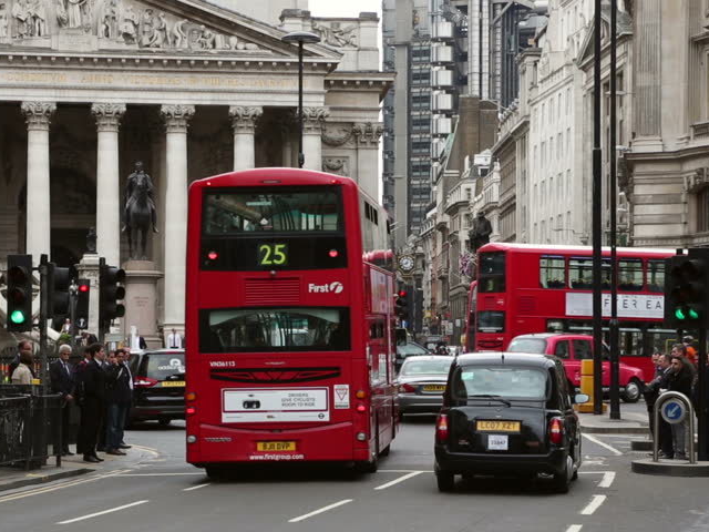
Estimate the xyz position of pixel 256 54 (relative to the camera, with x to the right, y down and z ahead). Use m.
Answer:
(-4.11, -8.84, 74.75)

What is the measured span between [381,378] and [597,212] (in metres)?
11.9

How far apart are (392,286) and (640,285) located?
771 inches

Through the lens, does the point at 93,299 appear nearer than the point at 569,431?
No

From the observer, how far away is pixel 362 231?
24.1 metres

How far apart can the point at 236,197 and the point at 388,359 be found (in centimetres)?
450

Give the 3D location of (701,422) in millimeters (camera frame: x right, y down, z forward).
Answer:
(4801, 2167, 24788)

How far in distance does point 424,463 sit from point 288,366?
3.93 meters

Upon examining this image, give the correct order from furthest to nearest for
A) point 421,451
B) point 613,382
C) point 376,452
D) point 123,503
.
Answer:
1. point 613,382
2. point 421,451
3. point 376,452
4. point 123,503

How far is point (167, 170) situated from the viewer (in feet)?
245

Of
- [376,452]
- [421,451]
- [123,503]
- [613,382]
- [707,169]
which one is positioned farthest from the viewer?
[707,169]

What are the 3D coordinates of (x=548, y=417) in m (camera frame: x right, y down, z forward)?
(2.24, 1.74, 20.64)

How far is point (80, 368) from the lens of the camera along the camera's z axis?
2747 cm

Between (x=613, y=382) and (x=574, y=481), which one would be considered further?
(x=613, y=382)

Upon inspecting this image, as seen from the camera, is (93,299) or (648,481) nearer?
(648,481)

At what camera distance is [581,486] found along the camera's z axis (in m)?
22.3

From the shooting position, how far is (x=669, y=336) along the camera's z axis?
47739mm

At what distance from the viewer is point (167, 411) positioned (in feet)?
119

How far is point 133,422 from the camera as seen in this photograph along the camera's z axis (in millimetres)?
38569

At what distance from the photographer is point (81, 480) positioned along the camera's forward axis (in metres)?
24.4

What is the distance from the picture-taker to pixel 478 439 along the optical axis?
67.3 feet

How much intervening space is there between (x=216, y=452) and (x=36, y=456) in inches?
134

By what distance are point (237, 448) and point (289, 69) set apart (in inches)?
2081
